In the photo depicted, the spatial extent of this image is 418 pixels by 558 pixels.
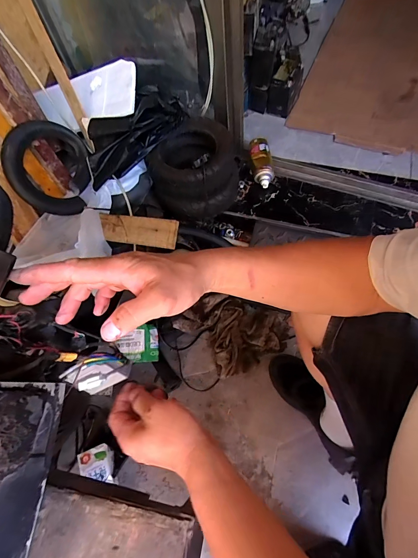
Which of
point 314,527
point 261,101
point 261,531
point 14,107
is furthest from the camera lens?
point 261,101

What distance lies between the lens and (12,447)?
11.49 inches

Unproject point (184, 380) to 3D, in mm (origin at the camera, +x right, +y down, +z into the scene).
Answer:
(-62, 267, 800)

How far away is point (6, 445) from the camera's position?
11.33 inches

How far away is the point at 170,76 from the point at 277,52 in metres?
0.428

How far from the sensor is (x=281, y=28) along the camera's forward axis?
1.165 metres

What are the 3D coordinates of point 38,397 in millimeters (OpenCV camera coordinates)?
(-176, 123, 318)

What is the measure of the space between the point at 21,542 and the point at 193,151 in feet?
3.023

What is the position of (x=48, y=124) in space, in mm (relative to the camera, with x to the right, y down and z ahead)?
(-416, -404, 791)

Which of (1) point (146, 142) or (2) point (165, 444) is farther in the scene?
(1) point (146, 142)

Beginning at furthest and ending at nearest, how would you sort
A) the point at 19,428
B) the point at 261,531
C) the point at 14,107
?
1. the point at 14,107
2. the point at 19,428
3. the point at 261,531

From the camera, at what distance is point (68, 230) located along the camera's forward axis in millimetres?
819

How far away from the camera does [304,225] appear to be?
0.889 metres

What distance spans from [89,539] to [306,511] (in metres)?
0.494

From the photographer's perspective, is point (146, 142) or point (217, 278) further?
point (146, 142)

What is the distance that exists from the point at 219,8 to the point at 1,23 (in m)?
0.635

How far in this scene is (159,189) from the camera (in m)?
0.855

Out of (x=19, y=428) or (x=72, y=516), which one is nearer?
(x=19, y=428)

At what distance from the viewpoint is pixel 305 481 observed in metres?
0.679

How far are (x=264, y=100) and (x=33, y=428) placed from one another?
1.153 metres

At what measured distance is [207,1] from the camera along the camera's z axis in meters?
0.654

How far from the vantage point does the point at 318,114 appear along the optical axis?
1.005 meters

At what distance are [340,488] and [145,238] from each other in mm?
732
